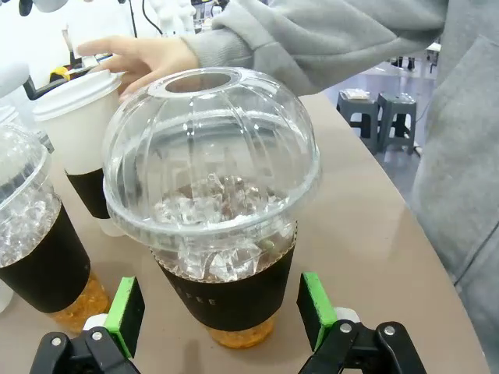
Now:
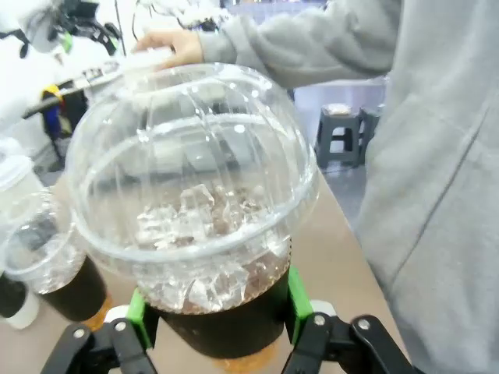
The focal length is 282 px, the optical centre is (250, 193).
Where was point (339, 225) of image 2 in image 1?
[390, 196]
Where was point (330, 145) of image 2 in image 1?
hidden
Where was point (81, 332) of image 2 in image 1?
on the gripper
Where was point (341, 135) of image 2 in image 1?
[359, 122]
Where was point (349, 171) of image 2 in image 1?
hidden
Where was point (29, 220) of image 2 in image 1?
out of view
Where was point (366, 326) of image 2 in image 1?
on the gripper
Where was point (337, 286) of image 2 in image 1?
[398, 269]
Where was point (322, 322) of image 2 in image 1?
on the gripper
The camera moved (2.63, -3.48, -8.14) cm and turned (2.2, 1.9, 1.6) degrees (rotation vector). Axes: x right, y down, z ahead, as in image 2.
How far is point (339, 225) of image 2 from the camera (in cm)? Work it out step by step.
Match in image 1: (390, 196)
Lens distortion: too large to triangulate
Depth ≈ 38.8 cm
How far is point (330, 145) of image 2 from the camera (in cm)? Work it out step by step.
Match in image 1: hidden, so can't triangulate
Depth ≈ 211.6 cm
